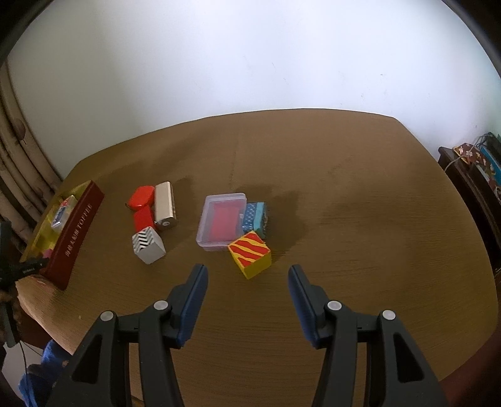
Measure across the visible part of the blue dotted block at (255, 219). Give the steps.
Real size ≈ 2.6 cm
Edge pixels: (243, 218), (266, 221)
Apparent size = √((266 - 243)² + (221 - 218)²) = 23 px
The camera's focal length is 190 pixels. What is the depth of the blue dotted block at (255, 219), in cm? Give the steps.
Distance = focal length × real size / apparent size = 190 × 2.6 / 23 = 21.5 cm
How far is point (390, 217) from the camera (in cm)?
20.2
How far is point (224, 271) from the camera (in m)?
0.199
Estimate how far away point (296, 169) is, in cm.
28.5
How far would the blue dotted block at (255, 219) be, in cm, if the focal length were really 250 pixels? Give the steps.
Distance = focal length × real size / apparent size = 250 × 2.6 / 23 = 28.3 cm
